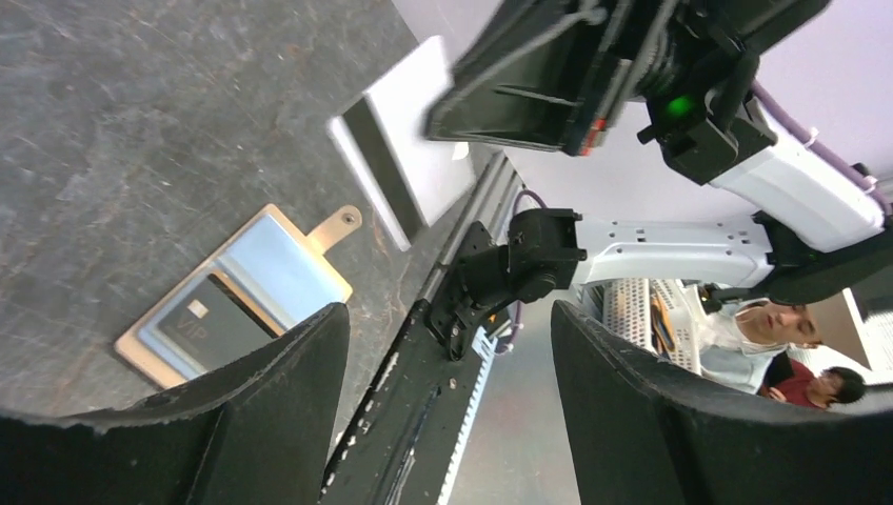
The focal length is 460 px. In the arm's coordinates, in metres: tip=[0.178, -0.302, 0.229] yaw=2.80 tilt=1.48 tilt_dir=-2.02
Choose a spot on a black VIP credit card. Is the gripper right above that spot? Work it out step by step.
Black VIP credit card: pixel (212, 325)
Spot straight below the gripper: (172, 411)
Offset right in the picture ≈ 0.005 m
Offset up in the picture ≈ 0.054 m
Picture right, in the arm's axes = (cos(yaw), sin(yaw)) = (cos(2.80), sin(2.80)) = (-0.942, 0.335)
Picture up, in the arm's axes = (-sin(yaw), cos(yaw)) = (-0.335, -0.942)
Move = offset right × picture right + offset up × picture up = 0.005 × (-0.942, 0.335) + 0.054 × (-0.335, -0.942) = (-0.023, -0.049) m
Goal = tip + move = (0.178, -0.302) + (-0.023, -0.049) = (0.155, -0.351) m
Length of the move = √((-0.023)² + (-0.049)²) = 0.054 m
Lined up (within 0.02 m)? 0.054 ≥ 0.02, so no
